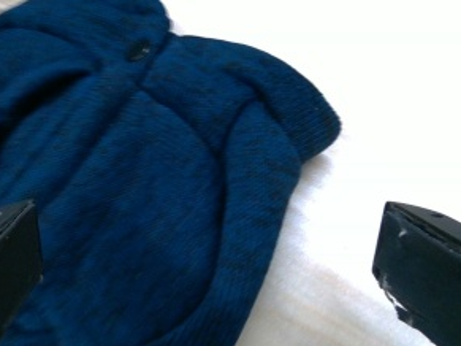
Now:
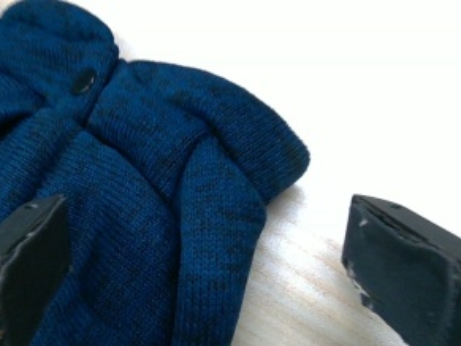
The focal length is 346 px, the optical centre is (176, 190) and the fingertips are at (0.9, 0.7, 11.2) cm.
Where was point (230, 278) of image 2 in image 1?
[271, 218]
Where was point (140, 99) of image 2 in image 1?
[194, 66]
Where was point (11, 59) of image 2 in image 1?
[71, 26]
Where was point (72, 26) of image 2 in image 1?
[130, 0]
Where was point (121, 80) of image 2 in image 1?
[175, 50]
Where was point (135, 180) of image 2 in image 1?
[189, 133]
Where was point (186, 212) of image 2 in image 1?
[234, 162]
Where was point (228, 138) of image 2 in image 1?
[274, 103]
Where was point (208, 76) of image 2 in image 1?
[256, 51]
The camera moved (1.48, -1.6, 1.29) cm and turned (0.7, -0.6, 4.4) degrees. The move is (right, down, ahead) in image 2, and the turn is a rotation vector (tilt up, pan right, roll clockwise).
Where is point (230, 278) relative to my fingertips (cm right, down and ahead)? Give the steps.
Same point in image 1: (271, 218)
Lens distortion: small
Corrected for the turn = (271, 218) rotated by (-0.7, 0.6, -4.4) degrees = (277, 215)
Disparity in y = 215 − 278 = -63 px
Pixels from centre = 215 − 190 = 25 px
Depth = (focal length × move down − pixels from centre × move ahead) / disparity = (346 × (-1.6) − 25 × 1.29) / (-63) = (-553.6 − 32.25) / (-63) = -585.85 / (-63) = 9.3 cm
Right of the camera = (x − centre x) × depth / focal length = (230 − 176) × 9.3 / 346 = 1.5 cm
Down from the camera = (y − centre y) × depth / focal length = (278 − 190) × 9.3 / 346 = 2.4 cm
Offset = (right, down, depth) − fingertips = (1.5, 2.4, 9.3) − (0.9, 0.7, 11.2) = (0.6, 1.7, -1.9) cm
Between the fingers? maybe
